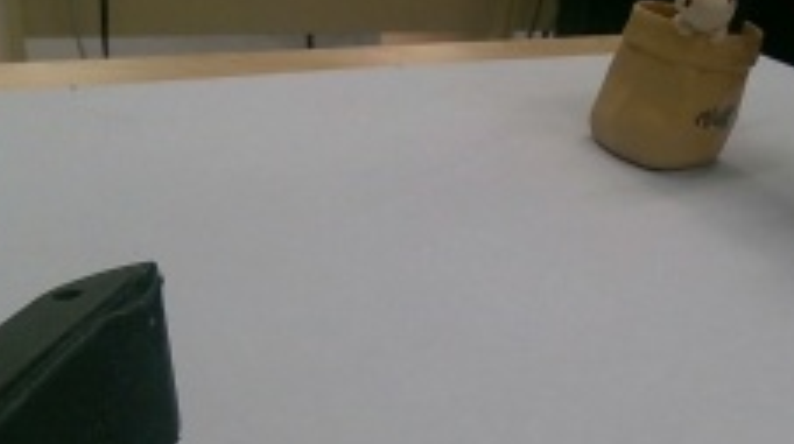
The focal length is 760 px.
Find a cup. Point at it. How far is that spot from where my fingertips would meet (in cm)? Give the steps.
Where the fingertips would meet: at (537, 322), depth ≈ 11.2 cm
Cup: at (673, 96), depth ≈ 39.8 cm
Forward = object depth − fingertip depth = 39.8 − 11.2 = 28.6 cm
Right of the fingertips ≈ 9.9 cm
Down from the fingertips ≈ -10.2 cm
Distance = √(forward² + right² + down²) = √(28.6² + 9.9² + (-10.2)²) = 31.9 cm
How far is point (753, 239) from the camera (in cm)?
36.7
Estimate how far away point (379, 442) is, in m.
0.21
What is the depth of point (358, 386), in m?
0.23
